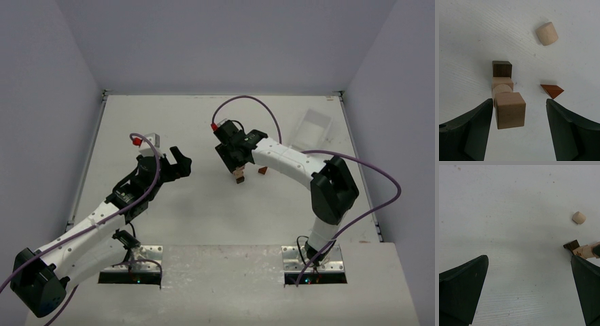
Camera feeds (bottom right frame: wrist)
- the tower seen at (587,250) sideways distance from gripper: 13.0 cm right
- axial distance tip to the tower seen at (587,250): 11.9 cm
